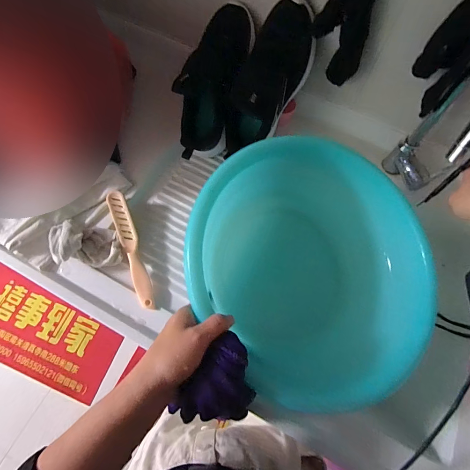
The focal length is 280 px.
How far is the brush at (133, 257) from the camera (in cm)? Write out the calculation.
Edge pixels: (113, 191), (151, 309)
Actual span across the view: about 22.5 cm
Apparent span = sqrt((151 - 113)^2 + (309 - 191)^2) = 124 px
Distance = focal length * actual span / apparent span = 280 * 22.5 / 124 = 50.8 cm
